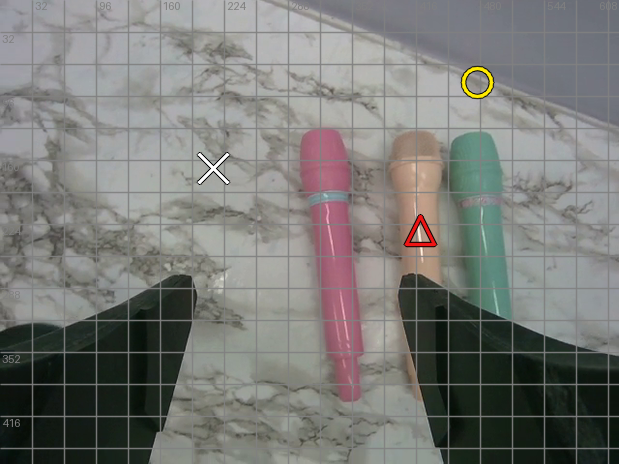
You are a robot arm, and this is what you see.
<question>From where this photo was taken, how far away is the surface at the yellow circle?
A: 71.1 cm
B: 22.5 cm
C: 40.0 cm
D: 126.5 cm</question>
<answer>C: 40.0 cm</answer>
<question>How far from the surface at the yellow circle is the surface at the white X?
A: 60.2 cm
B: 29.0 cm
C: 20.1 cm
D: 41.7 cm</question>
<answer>B: 29.0 cm</answer>
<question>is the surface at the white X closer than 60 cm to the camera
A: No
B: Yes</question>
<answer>B: Yes</answer>
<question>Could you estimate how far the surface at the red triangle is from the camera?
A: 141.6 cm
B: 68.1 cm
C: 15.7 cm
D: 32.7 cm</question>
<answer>D: 32.7 cm</answer>
